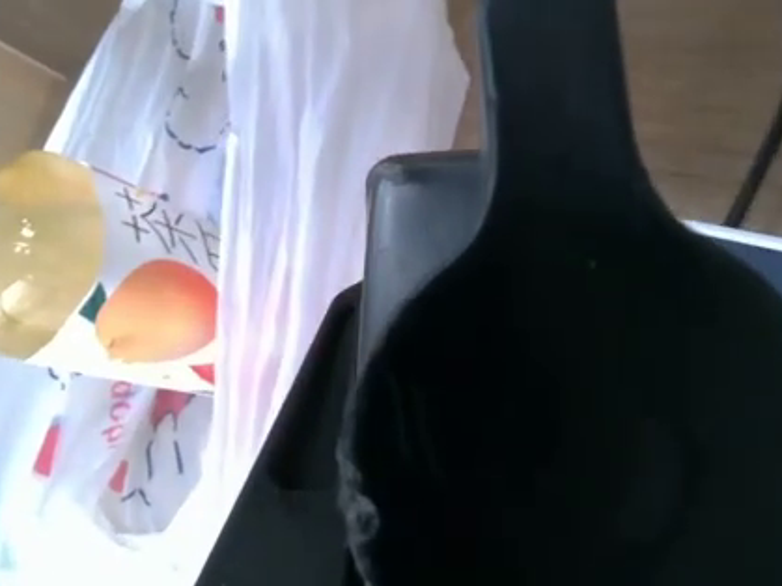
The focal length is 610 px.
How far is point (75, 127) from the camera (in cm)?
29.2
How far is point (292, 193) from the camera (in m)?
0.21
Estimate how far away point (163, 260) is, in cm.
21.5
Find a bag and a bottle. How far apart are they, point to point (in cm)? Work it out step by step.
Bag: pixel (19, 521), depth ≈ 29.6 cm
Bottle: pixel (62, 254), depth ≈ 18.5 cm
Offset in the image plane ≈ 14.4 cm
Depth offset = 29.6 − 18.5 = 11.1 cm
Total distance = √(offset in the image plane² + depth offset²) = √(14.4² + 11.1²) = 18.2 cm
